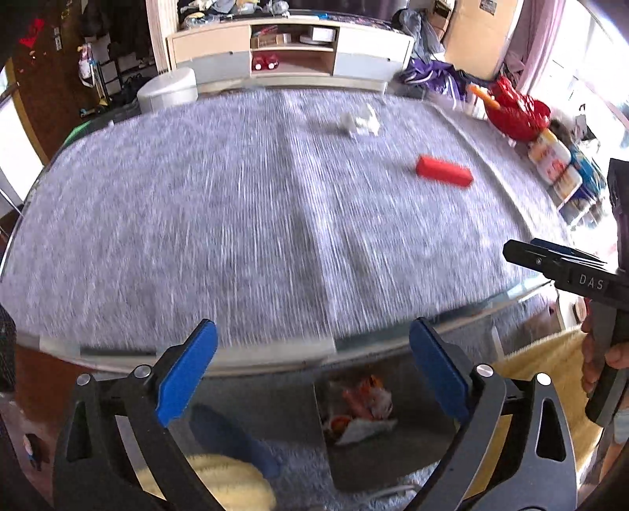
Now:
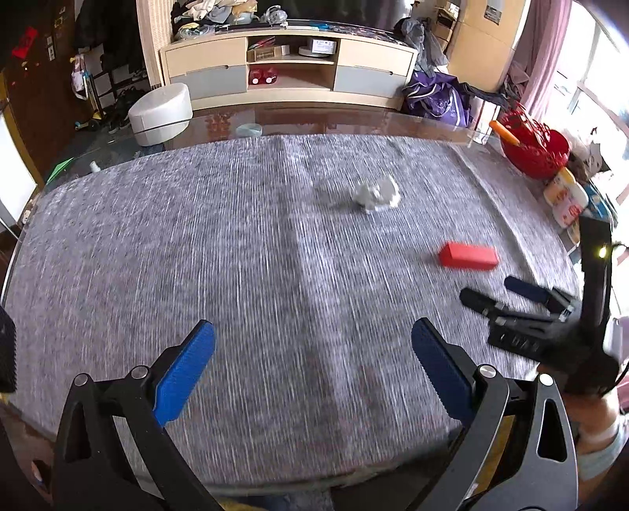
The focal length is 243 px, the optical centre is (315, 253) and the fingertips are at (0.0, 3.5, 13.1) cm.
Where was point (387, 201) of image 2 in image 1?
[366, 123]
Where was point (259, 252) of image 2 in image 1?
[260, 156]
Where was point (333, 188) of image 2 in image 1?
[323, 121]
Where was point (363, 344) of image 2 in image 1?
[346, 218]
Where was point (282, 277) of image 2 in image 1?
[277, 169]
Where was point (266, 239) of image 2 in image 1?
[266, 149]
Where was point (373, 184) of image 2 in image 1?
[356, 116]
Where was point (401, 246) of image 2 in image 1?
[380, 159]
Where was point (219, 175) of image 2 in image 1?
[229, 114]
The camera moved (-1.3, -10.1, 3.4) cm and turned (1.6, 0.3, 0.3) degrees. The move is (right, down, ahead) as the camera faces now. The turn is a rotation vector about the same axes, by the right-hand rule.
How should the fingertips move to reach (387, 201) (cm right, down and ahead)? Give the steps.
Match in image 1: (366, 123)
Lens distortion: too large to triangulate
Depth by eye ≈ 23.3 cm
Right of the camera ≈ 7.2 cm
Down from the camera ≈ -5.2 cm
Offset = (right, down, depth) − fingertips = (7.2, -5.2, 23.3) − (0.0, 3.5, 13.1) = (7.2, -8.7, 10.2) cm
Would closing now pinch that exact spot? no
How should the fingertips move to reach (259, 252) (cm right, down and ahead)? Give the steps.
Match in image 1: (260, 156)
Lens distortion: too large to triangulate
Depth by eye ≈ 22.1 cm
Right of the camera = (x − centre x) × depth ÷ focal length = (259 − 315) × 22.1 ÷ 243 = -5.1 cm
Down from the camera = (y − centre y) × depth ÷ focal length = (252 − 253) × 22.1 ÷ 243 = -0.1 cm
Offset = (right, down, depth) − fingertips = (-5.1, -0.1, 22.1) − (0.0, 3.5, 13.1) = (-5.1, -3.6, 9.0) cm
Would closing now pinch that exact spot? no
